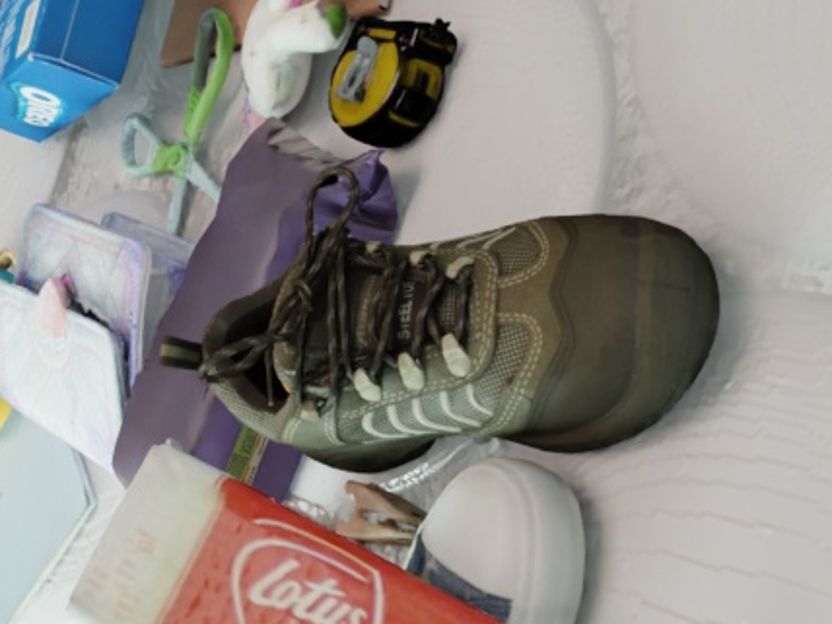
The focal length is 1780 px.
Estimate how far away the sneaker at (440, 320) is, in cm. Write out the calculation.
Opposite edges: (169, 337), (662, 418)
Real span across the view ~ 19.3 cm
Apparent span = sqrt((662 - 169)**2 + (418 - 337)**2) = 500 px
Depth = focal length * real span / apparent span = 1780 * 19.3 / 500 = 68.7 cm
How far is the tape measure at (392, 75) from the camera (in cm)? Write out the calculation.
Opposite edges: (390, 19), (390, 150)
Real span across the view ~ 6.1 cm
Apparent span = 150 - 19 = 131 px
Depth = focal length * real span / apparent span = 1780 * 6.1 / 131 = 82.9 cm
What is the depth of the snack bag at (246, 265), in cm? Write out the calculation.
Opposite edges: (271, 124), (123, 481)
Real span across the view ~ 18.4 cm
Apparent span = sqrt((271 - 123)**2 + (481 - 124)**2) = 386 px
Depth = focal length * real span / apparent span = 1780 * 18.4 / 386 = 84.8 cm
